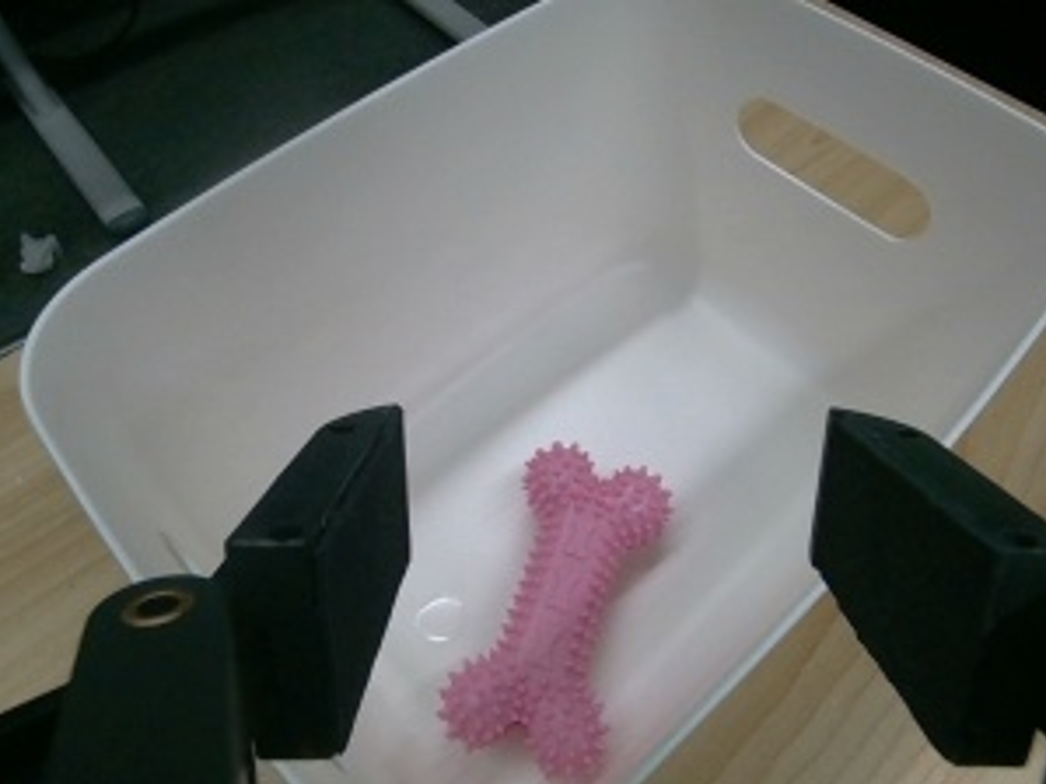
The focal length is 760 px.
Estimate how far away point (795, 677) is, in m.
0.29
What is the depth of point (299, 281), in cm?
24.9
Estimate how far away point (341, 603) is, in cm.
7.7
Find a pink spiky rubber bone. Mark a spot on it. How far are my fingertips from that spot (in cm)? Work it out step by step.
Where the fingertips would meet: at (603, 471), depth ≈ 11.4 cm
Pink spiky rubber bone: at (519, 687), depth ≈ 25.3 cm
Ahead = object depth - fingertip depth = 25.3 - 11.4 = 13.9 cm
Right of the fingertips ≈ -1.6 cm
Down from the fingertips ≈ 8.2 cm
Distance = √(ahead² + right² + down²) = √(13.9² + (-1.6)² + 8.2²) = 16.2 cm
